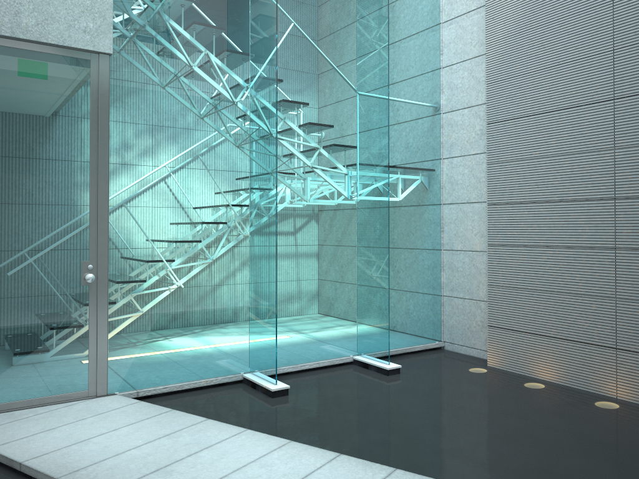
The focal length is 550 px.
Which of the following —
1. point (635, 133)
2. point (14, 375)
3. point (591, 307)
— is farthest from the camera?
point (591, 307)

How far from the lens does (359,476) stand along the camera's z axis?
222 cm

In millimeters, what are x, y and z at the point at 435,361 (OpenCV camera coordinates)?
(926, 1123, 4399)

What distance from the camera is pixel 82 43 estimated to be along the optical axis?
3.23 meters

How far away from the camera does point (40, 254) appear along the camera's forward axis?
312cm

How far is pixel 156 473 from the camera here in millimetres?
2239

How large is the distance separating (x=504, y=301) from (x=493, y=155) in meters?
1.10

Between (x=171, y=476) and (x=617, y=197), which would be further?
(x=617, y=197)

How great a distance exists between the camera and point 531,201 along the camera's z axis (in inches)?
155

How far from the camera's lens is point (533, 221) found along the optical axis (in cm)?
393

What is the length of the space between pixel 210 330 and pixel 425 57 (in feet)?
9.65

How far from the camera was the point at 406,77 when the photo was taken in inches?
184

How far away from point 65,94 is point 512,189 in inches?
121

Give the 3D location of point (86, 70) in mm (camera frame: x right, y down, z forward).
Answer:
(-1377, -887, 3266)

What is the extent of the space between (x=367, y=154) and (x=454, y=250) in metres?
1.22

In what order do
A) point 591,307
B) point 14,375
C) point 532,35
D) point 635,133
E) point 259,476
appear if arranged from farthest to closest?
point 532,35
point 591,307
point 635,133
point 14,375
point 259,476

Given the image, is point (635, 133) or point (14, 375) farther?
point (635, 133)

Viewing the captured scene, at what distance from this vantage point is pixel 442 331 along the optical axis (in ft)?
16.0

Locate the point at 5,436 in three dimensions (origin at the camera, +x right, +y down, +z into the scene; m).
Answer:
(-1.50, 1.03, 2.64)

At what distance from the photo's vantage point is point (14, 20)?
3.04 metres

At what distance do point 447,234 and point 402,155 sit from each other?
82 centimetres

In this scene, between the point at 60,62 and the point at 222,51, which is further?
the point at 222,51

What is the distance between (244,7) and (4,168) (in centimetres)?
188
